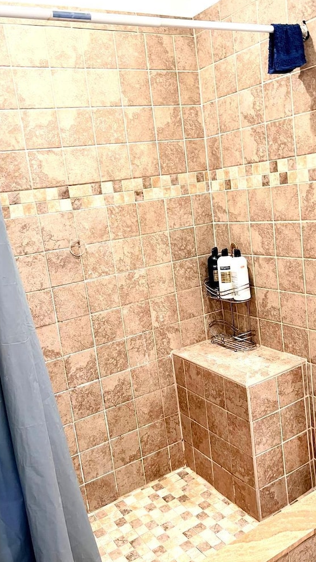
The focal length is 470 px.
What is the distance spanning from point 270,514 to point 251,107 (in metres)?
1.74

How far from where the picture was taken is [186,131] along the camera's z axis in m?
2.28

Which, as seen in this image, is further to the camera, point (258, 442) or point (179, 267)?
point (179, 267)

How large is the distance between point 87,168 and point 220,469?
146 cm

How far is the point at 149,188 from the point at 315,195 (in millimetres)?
754

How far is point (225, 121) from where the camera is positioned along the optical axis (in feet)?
7.21

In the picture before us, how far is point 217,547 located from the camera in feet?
6.03

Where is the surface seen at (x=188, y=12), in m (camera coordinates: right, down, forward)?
(0.15, -1.28, 2.26)

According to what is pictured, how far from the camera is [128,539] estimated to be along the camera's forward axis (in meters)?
1.96

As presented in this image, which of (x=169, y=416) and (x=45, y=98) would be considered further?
(x=169, y=416)

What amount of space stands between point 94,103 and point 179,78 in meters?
0.47

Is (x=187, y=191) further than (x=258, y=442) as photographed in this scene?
Yes

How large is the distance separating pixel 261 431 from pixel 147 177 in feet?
3.99

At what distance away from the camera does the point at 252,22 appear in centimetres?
197

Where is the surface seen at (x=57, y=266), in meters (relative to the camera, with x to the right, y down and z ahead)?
(-0.42, -0.06, 2.00)

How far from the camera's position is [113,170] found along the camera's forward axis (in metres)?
2.10

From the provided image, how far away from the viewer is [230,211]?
2278 mm

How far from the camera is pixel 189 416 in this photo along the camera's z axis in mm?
2314

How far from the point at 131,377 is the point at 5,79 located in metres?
1.37

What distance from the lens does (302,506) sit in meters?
1.82

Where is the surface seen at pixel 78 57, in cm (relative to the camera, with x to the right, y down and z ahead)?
(-33, -92, 197)
